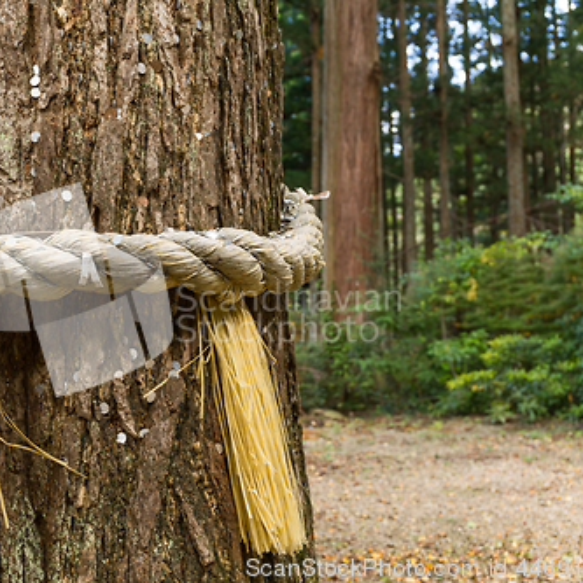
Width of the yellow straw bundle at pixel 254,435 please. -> 0.09 meters.
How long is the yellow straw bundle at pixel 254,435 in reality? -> 0.39 meters.
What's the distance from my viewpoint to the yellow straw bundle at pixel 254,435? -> 1.28 meters.
